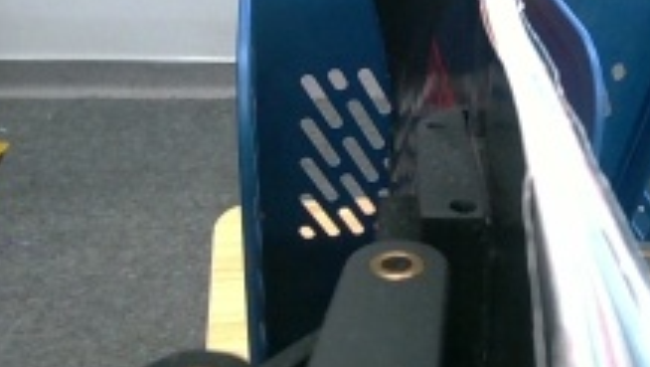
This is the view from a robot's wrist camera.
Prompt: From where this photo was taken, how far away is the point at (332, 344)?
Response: About 6.4 cm from the camera.

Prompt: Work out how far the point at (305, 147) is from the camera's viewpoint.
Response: It's 25.3 cm away.

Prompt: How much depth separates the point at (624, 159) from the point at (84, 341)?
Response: 84.5 cm.

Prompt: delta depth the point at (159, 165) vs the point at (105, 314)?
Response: Close to 27.7 cm.

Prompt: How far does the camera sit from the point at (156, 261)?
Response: Around 124.1 cm.

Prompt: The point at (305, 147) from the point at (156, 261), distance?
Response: About 104.0 cm.

